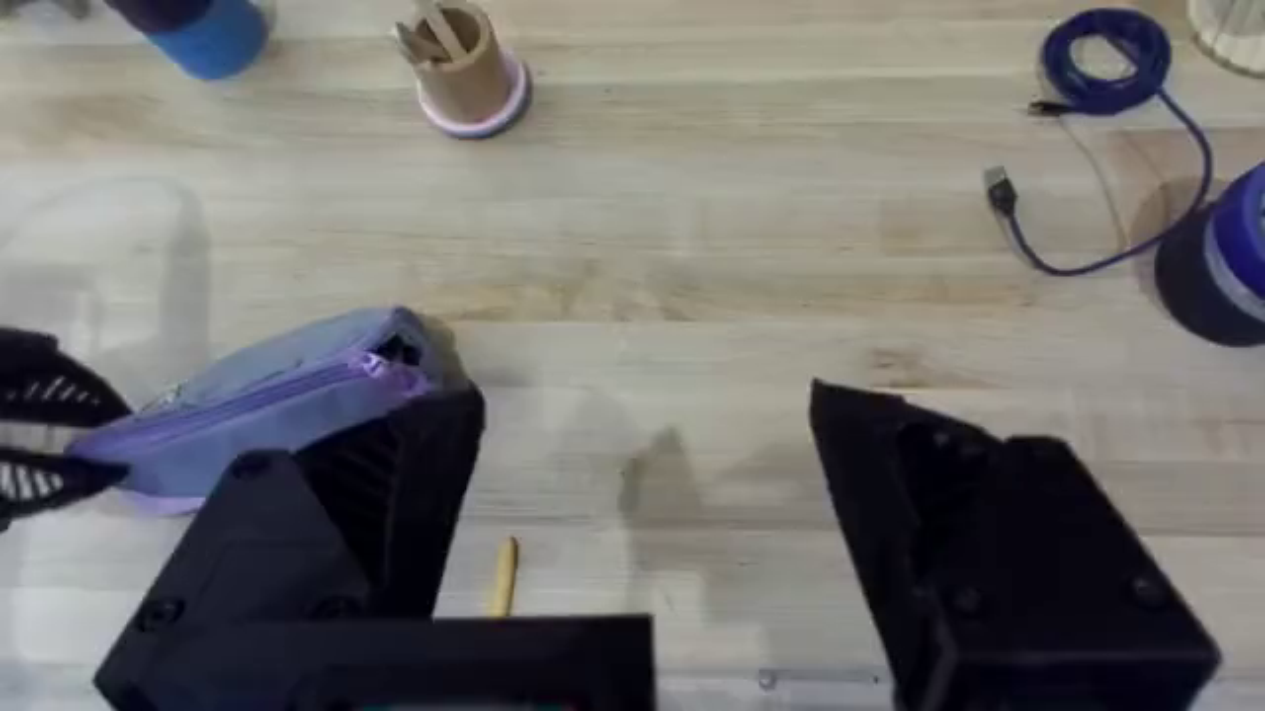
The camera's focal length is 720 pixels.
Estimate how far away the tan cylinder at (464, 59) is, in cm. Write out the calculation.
True size: about 5.6 cm
Edge pixels: (419, 77), (498, 46)
Size in the image = sqrt((498 - 419)^2 + (77 - 46)^2) = 85 px
Distance = focal length * true size / size in the image = 720 * 5.6 / 85 = 47.4 cm
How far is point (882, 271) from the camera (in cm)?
49.2
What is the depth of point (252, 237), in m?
0.528
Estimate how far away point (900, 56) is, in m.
0.527
